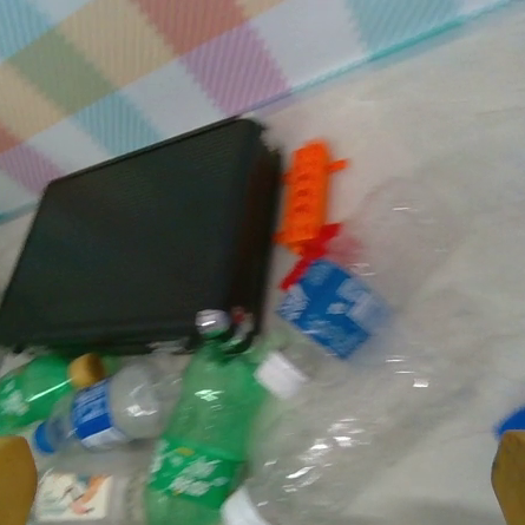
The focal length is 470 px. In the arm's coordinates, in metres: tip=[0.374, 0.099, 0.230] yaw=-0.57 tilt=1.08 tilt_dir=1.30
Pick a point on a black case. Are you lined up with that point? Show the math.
Black case: pixel (151, 236)
Spot straight below the gripper: (454, 522)
Error right in the image ≈ -0.190 m
Error up in the image ≈ 0.224 m
Image right, in the arm's axes = (cos(yaw), sin(yaw)) = (cos(-0.57), sin(-0.57)) = (0.842, -0.540)
Image up, in the arm's axes = (-sin(yaw), cos(yaw)) = (0.540, 0.842)
Move = error right × image right + error up × image up = -0.190 × (0.842, -0.540) + 0.224 × (0.540, 0.842) = (-0.039, 0.291) m
New position = tip + move = (0.374, 0.099) + (-0.039, 0.291) = (0.335, 0.390) m
Length of the move = √((-0.039)² + 0.291²) = 0.294 m
Lined up (within 0.02 m)? 0.294 ≥ 0.02, so no
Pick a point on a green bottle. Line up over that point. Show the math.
Green bottle: pixel (202, 451)
Spot straight below the gripper: (454, 522)
Error right in the image ≈ -0.136 m
Error up in the image ≈ 0.044 m
Image right, in the arm's axes = (cos(yaw), sin(yaw)) = (cos(-0.57), sin(-0.57)) = (0.842, -0.540)
Image up, in the arm's axes = (-sin(yaw), cos(yaw)) = (0.540, 0.842)
Move = error right × image right + error up × image up = -0.136 × (0.842, -0.540) + 0.044 × (0.540, 0.842) = (-0.091, 0.110) m
New position = tip + move = (0.374, 0.099) + (-0.091, 0.110) = (0.283, 0.209) m
Length of the move = √((-0.091)² + 0.110²) = 0.143 m
Lined up to begin with (within 0.02 m)? 0.143 ≥ 0.02, so no
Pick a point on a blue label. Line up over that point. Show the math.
Blue label: pixel (329, 303)
Spot straight below the gripper: (454, 522)
Error right in the image ≈ -0.037 m
Error up in the image ≈ 0.119 m
Image right, in the arm's axes = (cos(yaw), sin(yaw)) = (cos(-0.57), sin(-0.57)) = (0.842, -0.540)
Image up, in the arm's axes = (-sin(yaw), cos(yaw)) = (0.540, 0.842)
Move = error right × image right + error up × image up = -0.037 × (0.842, -0.540) + 0.119 × (0.540, 0.842) = (0.033, 0.120) m
New position = tip + move = (0.374, 0.099) + (0.033, 0.120) = (0.407, 0.219) m
Length of the move = √(0.033² + 0.120²) = 0.124 m
Lined up to begin with (within 0.02 m)? 0.124 ≥ 0.02, so no
